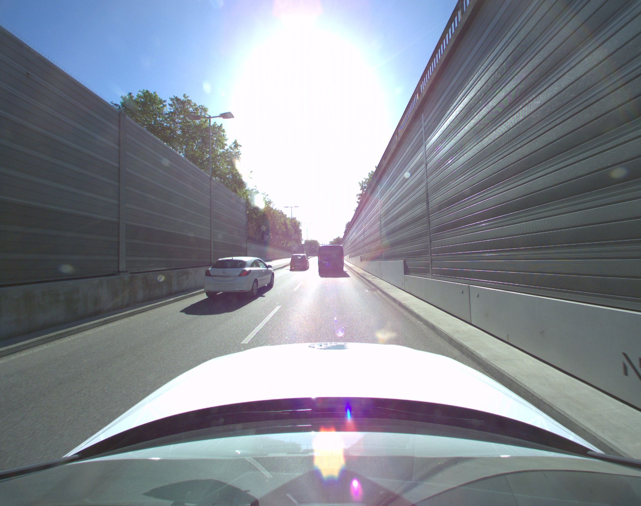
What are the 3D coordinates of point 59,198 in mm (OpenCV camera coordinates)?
(-5640, -1107, 5096)

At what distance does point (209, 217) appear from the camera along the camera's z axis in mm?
11403

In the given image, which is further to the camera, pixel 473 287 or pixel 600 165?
pixel 473 287

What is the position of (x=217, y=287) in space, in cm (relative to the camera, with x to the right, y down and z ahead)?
(-332, 110, 745)

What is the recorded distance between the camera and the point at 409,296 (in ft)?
24.6

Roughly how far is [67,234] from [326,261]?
14.2 meters

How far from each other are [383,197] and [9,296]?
11.6m

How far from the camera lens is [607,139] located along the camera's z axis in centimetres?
223

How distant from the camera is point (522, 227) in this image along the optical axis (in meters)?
3.26

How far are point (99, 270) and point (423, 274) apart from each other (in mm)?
8414

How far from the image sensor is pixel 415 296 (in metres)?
7.50

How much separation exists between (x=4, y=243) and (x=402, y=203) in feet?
31.4

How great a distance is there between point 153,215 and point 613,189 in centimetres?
1002

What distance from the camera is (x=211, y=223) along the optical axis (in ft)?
37.9

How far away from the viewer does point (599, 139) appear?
7.60 ft

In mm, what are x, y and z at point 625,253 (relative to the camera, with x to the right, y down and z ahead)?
(2696, 15, 2154)

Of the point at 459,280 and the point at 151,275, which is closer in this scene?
the point at 459,280

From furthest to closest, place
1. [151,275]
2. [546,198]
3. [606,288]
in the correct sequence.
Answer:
[151,275] → [546,198] → [606,288]

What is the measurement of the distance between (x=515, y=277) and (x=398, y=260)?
19.2ft

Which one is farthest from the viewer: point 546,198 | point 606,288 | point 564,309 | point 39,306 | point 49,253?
point 49,253

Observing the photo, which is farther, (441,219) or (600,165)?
(441,219)

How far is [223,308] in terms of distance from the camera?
6847 millimetres

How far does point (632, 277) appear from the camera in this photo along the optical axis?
6.89ft
